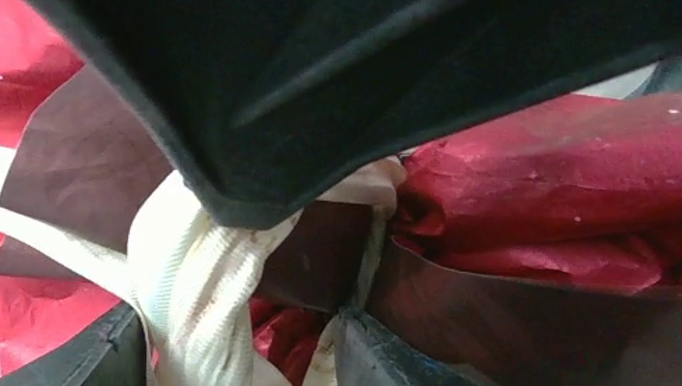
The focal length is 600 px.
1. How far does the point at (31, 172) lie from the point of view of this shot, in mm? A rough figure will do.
Somewhere near 115 mm.
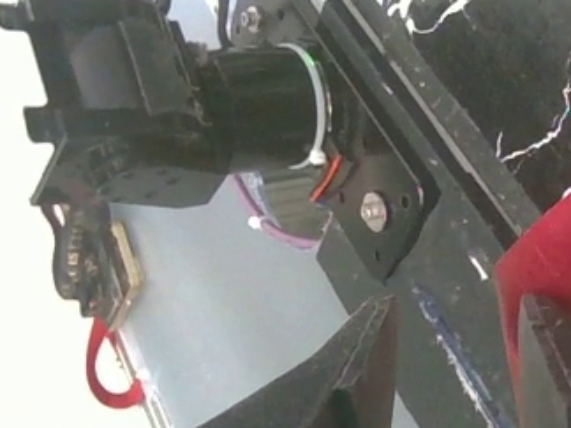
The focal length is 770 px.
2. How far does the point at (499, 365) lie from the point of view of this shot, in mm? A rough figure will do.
Somewhere near 321 mm.
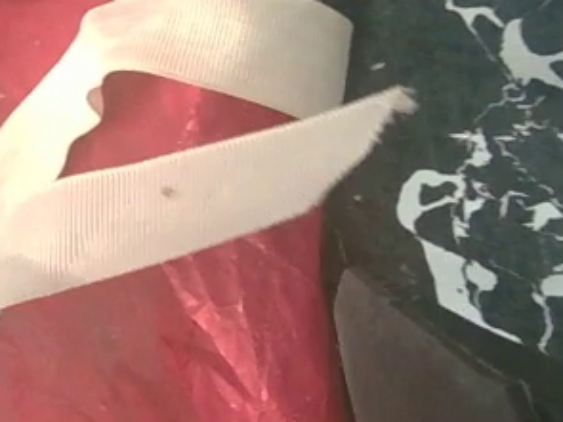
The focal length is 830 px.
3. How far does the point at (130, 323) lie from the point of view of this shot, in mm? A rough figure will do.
Somewhere near 239 mm.
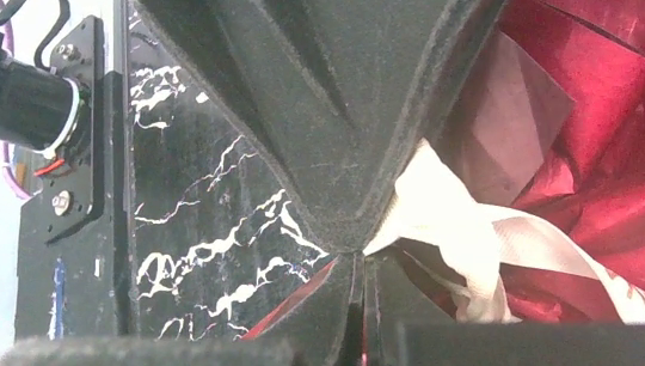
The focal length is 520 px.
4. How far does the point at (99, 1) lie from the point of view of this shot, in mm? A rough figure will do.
Somewhere near 488 mm.
